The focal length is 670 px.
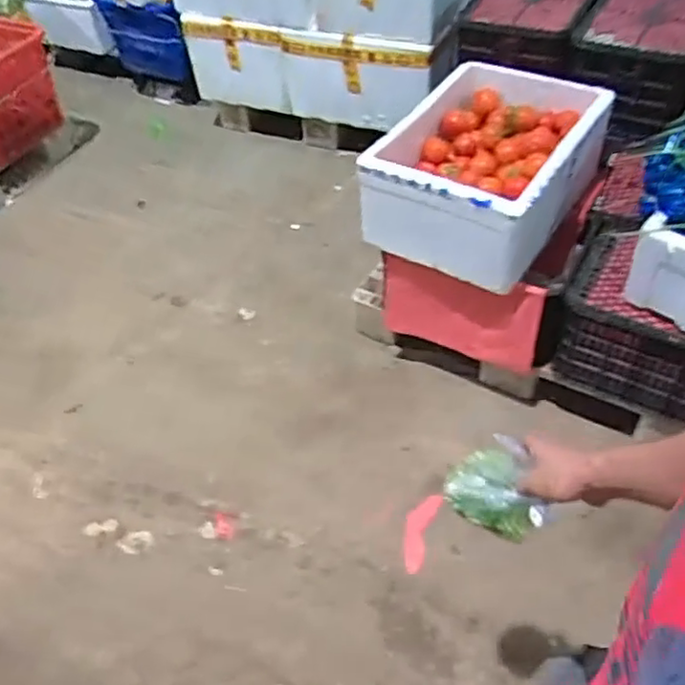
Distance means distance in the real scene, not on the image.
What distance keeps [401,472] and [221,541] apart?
0.477 meters

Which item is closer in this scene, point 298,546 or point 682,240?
point 682,240

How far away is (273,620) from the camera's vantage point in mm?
1477

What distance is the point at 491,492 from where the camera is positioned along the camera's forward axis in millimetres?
846

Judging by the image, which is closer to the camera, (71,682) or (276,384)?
(71,682)

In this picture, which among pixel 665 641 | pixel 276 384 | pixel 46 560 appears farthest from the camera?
pixel 276 384

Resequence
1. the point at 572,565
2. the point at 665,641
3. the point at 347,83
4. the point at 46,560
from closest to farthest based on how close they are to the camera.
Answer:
the point at 665,641
the point at 572,565
the point at 46,560
the point at 347,83

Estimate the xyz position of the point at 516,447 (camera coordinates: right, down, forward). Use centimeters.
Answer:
(20.9, 12.6, 80.8)

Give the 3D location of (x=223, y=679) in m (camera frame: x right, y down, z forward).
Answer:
(-0.248, 0.701, 1.393)

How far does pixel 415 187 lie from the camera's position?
4.798 feet

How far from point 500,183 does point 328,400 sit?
0.766 metres

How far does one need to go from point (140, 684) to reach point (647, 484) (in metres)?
1.200

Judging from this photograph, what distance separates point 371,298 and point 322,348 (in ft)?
0.919

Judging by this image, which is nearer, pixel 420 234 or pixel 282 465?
pixel 420 234

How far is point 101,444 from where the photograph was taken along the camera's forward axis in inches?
72.40

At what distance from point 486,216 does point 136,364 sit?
3.677 feet

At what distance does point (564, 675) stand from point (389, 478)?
95.9 cm

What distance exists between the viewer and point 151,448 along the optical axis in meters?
1.862

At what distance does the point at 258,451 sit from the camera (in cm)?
181.2

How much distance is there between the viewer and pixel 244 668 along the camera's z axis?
140.9cm

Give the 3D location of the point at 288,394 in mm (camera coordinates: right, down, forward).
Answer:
(-156, 151, 1939)

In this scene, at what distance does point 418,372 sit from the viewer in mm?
2011

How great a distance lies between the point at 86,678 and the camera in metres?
1.422
